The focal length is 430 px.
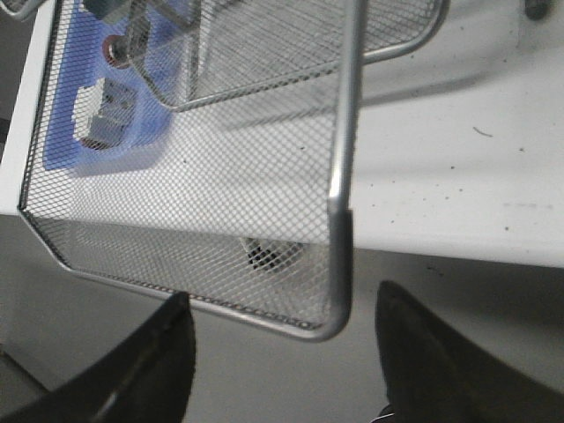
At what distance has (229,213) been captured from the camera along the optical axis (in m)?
0.340

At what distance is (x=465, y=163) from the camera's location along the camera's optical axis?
8.69 inches

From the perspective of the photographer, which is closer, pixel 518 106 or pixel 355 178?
pixel 518 106

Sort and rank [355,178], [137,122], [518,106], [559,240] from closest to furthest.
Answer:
1. [559,240]
2. [518,106]
3. [355,178]
4. [137,122]

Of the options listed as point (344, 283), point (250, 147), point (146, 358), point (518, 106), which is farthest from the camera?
point (250, 147)

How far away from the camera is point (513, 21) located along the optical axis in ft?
0.716

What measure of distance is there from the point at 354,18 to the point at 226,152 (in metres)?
0.257

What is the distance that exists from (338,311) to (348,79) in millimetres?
67

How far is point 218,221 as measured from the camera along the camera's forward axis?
1.137 feet

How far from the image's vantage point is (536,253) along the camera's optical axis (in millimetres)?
196

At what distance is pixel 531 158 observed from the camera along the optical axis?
201 millimetres

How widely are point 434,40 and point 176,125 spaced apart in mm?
247

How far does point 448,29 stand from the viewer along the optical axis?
241 millimetres

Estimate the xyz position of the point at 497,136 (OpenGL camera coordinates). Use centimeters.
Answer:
(10.6, 3.2, -21.3)

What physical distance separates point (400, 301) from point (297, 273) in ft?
0.450

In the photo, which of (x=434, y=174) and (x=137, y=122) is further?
(x=137, y=122)

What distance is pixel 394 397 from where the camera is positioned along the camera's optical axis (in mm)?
100

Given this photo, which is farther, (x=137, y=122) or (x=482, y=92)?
(x=137, y=122)

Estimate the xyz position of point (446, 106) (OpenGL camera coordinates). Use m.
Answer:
(0.089, 0.051, -0.234)

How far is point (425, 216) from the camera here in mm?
230

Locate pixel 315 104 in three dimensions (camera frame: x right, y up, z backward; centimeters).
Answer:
(2.5, 6.7, -29.8)

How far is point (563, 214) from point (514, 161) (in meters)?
0.032

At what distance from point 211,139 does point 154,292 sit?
18.5 cm
